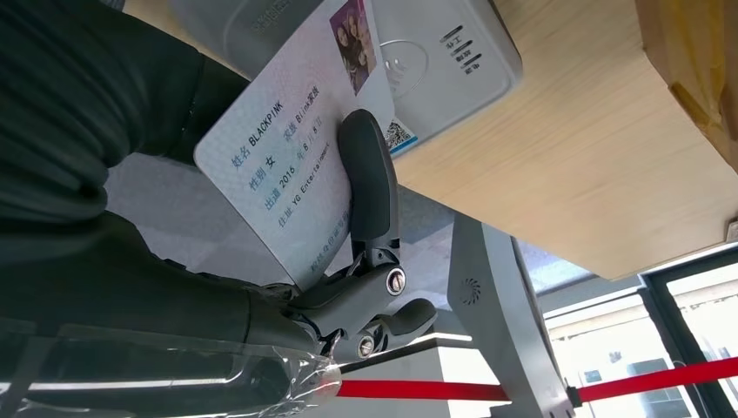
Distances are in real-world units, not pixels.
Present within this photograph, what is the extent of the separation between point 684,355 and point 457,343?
1.764 metres

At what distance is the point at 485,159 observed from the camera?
24.8 cm

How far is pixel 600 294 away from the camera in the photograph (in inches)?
127.15

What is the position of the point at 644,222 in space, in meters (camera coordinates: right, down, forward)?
(0.279, 0.009, 0.374)

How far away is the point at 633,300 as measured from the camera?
10.743 feet

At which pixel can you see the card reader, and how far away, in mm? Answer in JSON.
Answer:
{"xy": [452, 62], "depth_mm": 143}

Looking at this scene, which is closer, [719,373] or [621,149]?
[621,149]

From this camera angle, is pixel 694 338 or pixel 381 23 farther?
pixel 694 338

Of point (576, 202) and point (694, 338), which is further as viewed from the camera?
point (694, 338)

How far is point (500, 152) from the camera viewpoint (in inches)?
9.61

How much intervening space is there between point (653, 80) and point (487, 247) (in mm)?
1150

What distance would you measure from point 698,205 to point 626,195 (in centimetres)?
10.9

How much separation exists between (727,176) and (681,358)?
11.807ft

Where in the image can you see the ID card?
(278, 147)

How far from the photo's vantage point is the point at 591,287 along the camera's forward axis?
329.3cm

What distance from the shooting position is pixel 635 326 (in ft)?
10.571

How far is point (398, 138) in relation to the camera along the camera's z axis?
17.3cm

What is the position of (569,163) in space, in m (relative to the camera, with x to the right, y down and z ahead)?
(0.143, -0.036, 0.264)

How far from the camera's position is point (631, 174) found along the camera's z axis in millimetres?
291
